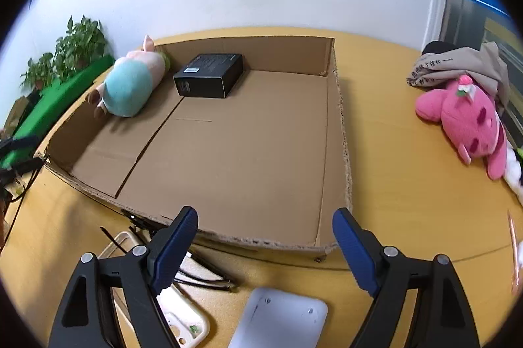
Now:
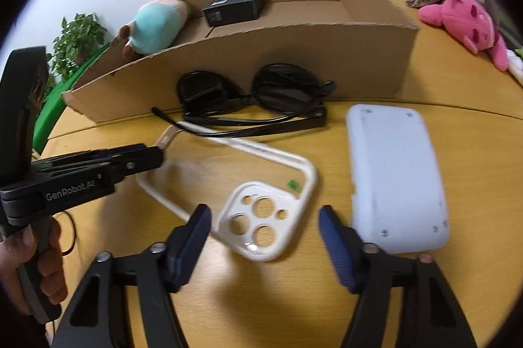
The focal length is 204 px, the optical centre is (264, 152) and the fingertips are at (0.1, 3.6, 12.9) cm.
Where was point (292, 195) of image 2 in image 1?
[191, 334]
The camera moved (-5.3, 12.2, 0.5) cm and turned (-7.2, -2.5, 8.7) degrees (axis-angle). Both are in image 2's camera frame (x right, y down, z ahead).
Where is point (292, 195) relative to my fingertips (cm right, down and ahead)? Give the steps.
In image 1: (191, 334)
Lens distortion: too large to triangulate
Estimated depth ≈ 13.4 cm
Right of the camera = (x - centre x) · depth / focal length = (292 - 264) · 13.4 / 204 = 1.8 cm
Down from the camera = (y - centre y) · depth / focal length = (195 - 152) · 13.4 / 204 = 2.8 cm
From the fingertips = (right, down, depth) - fingertips = (1.8, 2.8, 13.4) - (0.1, 3.6, 12.9) = (1.7, -0.8, 0.5) cm
Between the fingers? maybe
